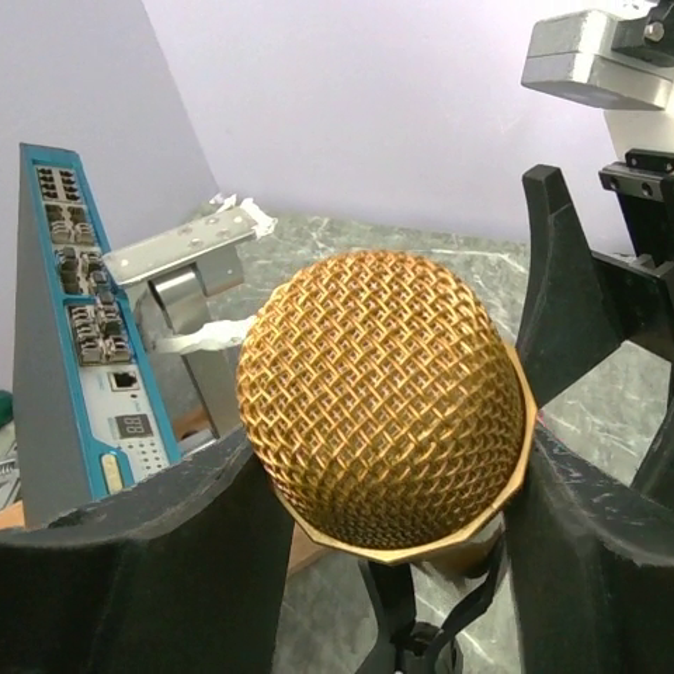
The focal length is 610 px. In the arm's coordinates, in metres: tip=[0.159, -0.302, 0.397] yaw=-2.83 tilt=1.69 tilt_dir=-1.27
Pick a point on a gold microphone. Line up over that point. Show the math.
Gold microphone: at (384, 389)
Spot straight below the gripper: (404, 411)
Offset right in the picture ≈ 0.003 m
Offset up in the picture ≈ -0.024 m (as if seen from straight overhead; perspective puts the point's pixel above the landing spot)
Picture right, in the arm's axes = (cos(yaw), sin(yaw)) = (cos(-2.83), sin(-2.83)) = (-0.952, -0.307)
Picture up, in the arm's axes = (-sin(yaw), cos(yaw)) = (0.307, -0.952)
Move = offset right × picture right + offset up × picture up = 0.003 × (-0.952, -0.307) + (-0.024) × (0.307, -0.952) = (-0.010, 0.022) m
Goal = tip + move = (0.159, -0.302) + (-0.010, 0.022) = (0.149, -0.280) m
Length of the move = √((-0.010)² + 0.022²) = 0.024 m
Lined up before the move (within 0.02 m)? 0.024 ≥ 0.02, so no
